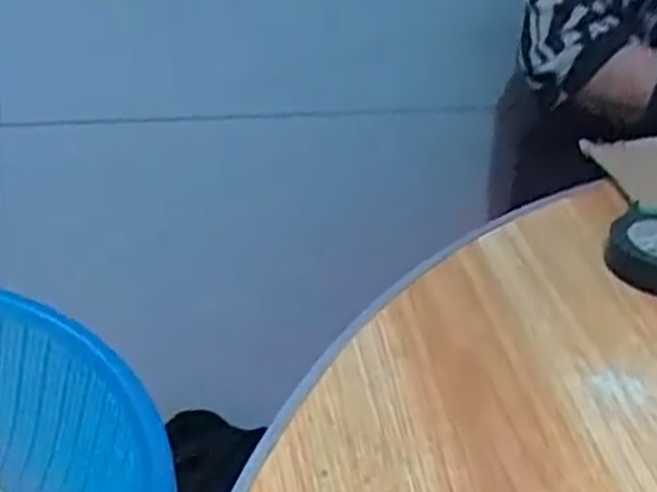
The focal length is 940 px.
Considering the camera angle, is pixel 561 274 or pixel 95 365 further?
pixel 95 365

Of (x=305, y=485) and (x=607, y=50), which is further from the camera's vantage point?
(x=607, y=50)

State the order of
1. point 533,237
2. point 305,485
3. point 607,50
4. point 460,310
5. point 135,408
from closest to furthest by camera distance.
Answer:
point 305,485 < point 460,310 < point 533,237 < point 135,408 < point 607,50

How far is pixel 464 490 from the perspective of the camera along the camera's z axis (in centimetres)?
40.0

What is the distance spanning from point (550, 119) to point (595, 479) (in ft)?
1.961

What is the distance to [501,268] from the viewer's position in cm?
54.2

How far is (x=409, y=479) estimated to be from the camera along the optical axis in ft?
1.311

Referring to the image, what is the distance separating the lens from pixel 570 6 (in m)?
0.901

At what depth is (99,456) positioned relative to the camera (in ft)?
2.139

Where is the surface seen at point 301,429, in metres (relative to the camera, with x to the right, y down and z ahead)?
(-0.012, 0.080, 0.411)

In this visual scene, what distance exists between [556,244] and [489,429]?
174 mm

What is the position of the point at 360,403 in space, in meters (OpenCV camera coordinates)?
(0.014, 0.071, 0.428)

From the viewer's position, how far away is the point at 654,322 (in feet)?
1.687

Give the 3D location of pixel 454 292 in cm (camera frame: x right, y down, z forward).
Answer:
(6.8, 2.5, 51.2)

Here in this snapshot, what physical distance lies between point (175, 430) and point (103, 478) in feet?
1.678

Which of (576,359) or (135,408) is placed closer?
(576,359)

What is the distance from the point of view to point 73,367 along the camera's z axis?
656 millimetres

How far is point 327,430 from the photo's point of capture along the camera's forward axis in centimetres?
41.1

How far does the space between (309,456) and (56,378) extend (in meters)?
0.324

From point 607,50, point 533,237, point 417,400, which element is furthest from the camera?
point 607,50

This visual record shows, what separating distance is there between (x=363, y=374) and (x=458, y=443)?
5.4cm

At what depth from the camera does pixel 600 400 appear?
0.454m

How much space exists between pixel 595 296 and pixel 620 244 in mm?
43
